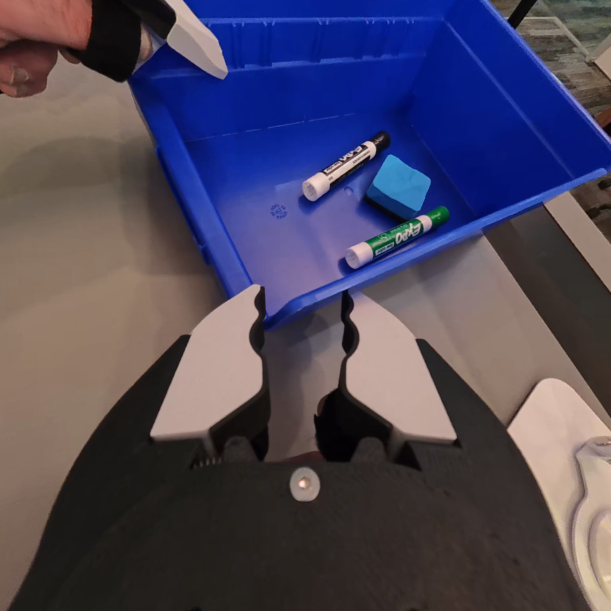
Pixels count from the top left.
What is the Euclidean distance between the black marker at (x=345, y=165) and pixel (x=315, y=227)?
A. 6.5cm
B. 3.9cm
A
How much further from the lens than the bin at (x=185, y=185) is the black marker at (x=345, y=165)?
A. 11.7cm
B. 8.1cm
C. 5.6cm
B
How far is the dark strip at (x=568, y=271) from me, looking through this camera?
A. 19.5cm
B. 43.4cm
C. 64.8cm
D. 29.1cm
D
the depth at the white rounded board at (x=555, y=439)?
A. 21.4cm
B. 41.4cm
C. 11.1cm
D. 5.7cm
A
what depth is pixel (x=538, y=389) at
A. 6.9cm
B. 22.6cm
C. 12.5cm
B
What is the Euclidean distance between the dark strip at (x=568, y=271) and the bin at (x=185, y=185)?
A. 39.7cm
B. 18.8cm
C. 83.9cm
A
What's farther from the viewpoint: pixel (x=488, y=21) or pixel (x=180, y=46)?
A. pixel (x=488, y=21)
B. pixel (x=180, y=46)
A
